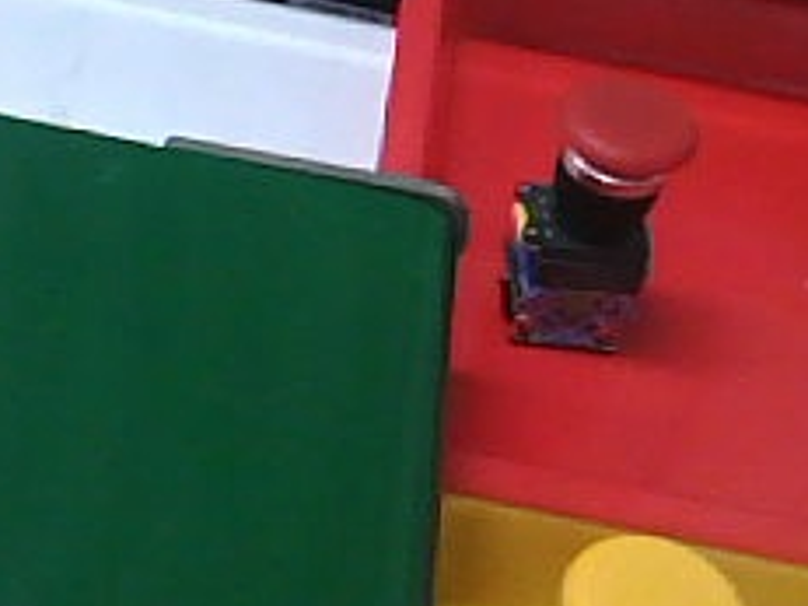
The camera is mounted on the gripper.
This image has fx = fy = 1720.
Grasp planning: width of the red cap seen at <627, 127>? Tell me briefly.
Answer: 36 millimetres or so.
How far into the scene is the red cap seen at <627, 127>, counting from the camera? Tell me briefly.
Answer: Around 456 millimetres.
